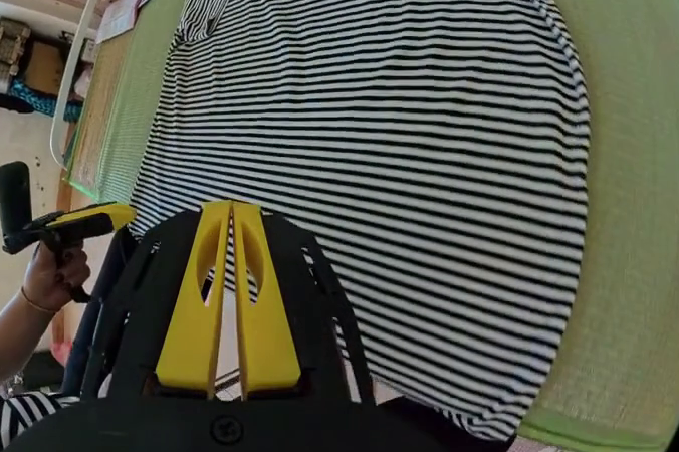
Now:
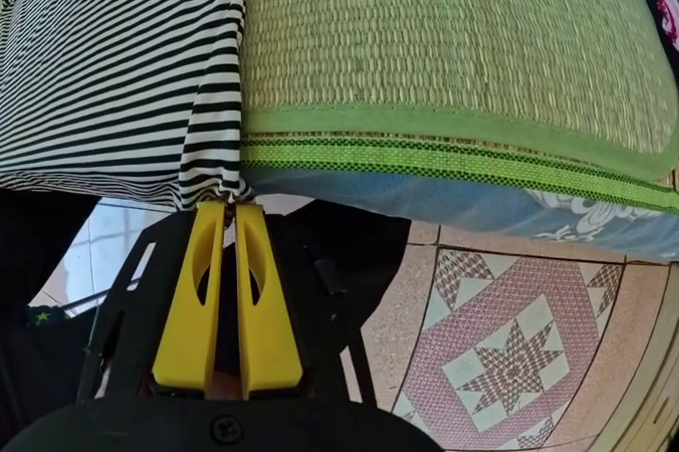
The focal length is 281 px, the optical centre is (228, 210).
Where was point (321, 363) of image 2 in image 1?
on the gripper
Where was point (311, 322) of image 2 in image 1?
on the gripper
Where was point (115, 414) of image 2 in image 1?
on the gripper
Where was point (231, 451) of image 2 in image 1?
on the gripper
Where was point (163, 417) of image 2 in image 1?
on the gripper
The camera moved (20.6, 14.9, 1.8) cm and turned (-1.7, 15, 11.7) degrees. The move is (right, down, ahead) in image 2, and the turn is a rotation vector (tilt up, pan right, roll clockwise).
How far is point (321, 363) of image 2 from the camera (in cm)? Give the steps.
Match in image 1: it moves with the camera, so can't triangulate
Depth ≈ 6.1 cm
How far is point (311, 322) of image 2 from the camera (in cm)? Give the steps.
Match in image 1: it moves with the camera, so can't triangulate
Depth ≈ 7.0 cm
